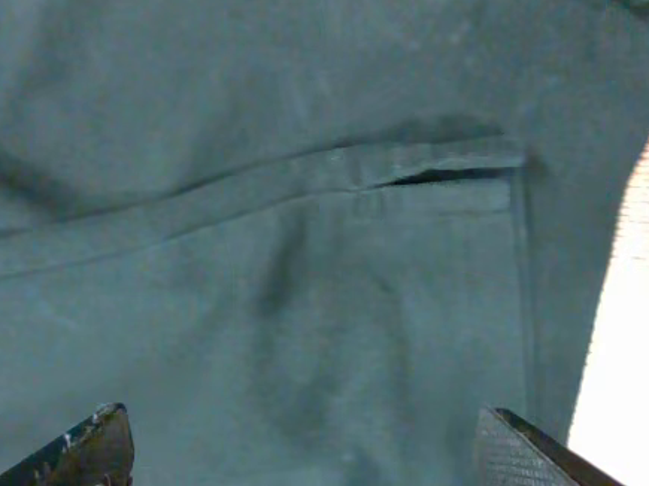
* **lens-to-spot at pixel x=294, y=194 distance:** 15 centimetres
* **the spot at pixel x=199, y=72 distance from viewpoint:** 15 centimetres
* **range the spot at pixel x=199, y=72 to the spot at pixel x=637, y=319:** 16 centimetres
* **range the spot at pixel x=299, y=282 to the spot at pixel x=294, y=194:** 3 centimetres
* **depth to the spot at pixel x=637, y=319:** 15 centimetres
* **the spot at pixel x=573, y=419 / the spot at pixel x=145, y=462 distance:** 14 centimetres
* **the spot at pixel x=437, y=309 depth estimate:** 15 centimetres
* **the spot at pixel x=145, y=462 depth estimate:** 15 centimetres
